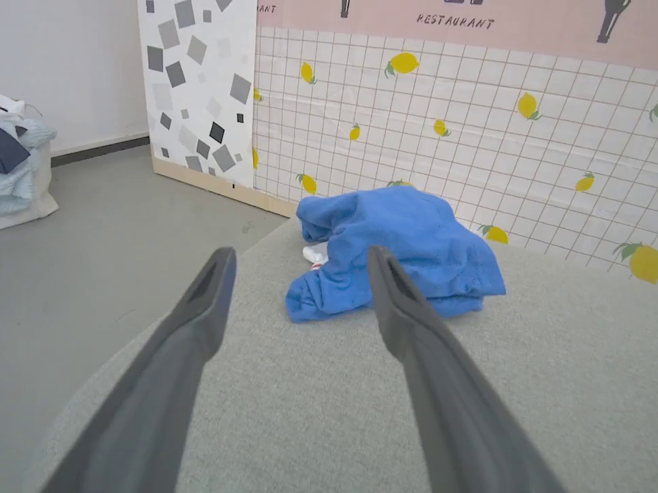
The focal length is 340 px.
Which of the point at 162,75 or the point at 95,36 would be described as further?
the point at 95,36

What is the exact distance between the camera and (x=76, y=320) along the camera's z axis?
75.8cm

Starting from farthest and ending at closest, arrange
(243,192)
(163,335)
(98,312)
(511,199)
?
(243,192), (511,199), (98,312), (163,335)

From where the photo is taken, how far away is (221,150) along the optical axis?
1.248 metres

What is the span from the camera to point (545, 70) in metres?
0.783

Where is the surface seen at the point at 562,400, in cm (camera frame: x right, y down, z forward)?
(17.8, 11.9, 27.4)

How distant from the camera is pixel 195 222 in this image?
1188 millimetres

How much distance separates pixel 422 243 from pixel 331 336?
11.8cm

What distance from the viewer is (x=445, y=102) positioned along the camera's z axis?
888mm

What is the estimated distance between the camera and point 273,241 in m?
0.451

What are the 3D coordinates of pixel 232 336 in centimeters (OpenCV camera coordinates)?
(-8.6, 8.1, 29.4)

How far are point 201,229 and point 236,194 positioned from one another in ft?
0.784

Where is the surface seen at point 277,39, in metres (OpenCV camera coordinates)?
(-0.157, -0.637, 0.976)

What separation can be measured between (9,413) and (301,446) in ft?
2.263

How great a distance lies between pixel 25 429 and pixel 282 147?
3.258 ft

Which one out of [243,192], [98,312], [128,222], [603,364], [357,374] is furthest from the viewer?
[243,192]

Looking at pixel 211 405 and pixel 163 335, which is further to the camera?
pixel 211 405

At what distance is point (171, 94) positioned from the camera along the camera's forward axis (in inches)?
48.12

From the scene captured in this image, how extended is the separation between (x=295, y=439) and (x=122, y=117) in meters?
1.899

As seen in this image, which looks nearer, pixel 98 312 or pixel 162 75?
pixel 98 312

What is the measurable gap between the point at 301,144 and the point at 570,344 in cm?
94.2

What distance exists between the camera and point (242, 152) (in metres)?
1.209

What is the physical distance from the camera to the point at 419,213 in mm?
332
